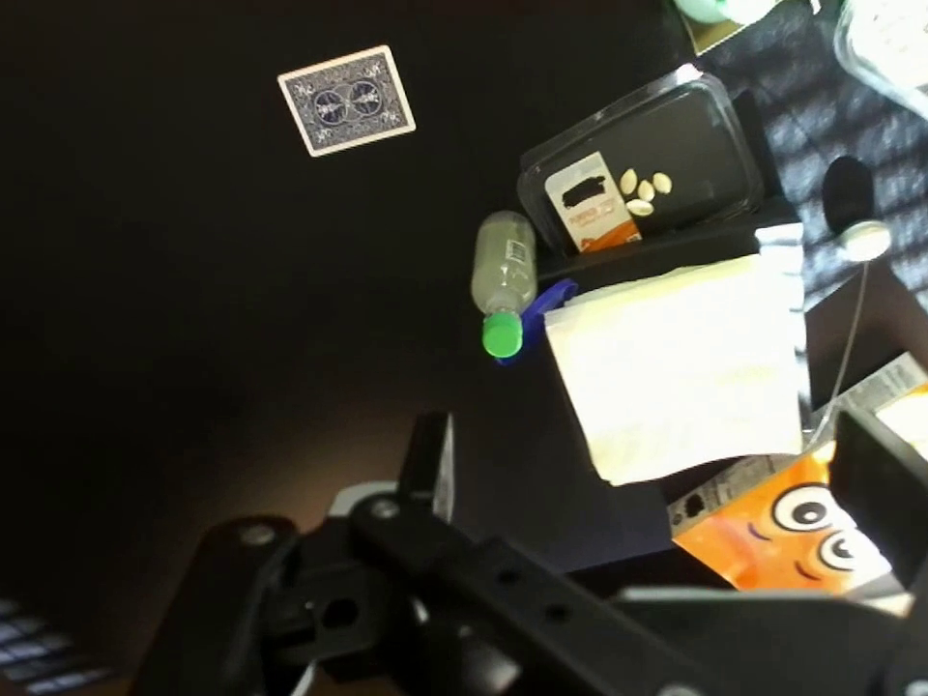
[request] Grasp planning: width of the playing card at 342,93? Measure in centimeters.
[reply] Maybe 8.7 cm.
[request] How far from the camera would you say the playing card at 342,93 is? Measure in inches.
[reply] 21.1 in.
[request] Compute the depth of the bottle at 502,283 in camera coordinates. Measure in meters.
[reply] Looks like 0.483 m.
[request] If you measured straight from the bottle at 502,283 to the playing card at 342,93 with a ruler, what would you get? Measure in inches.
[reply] Approximately 7.9 in.
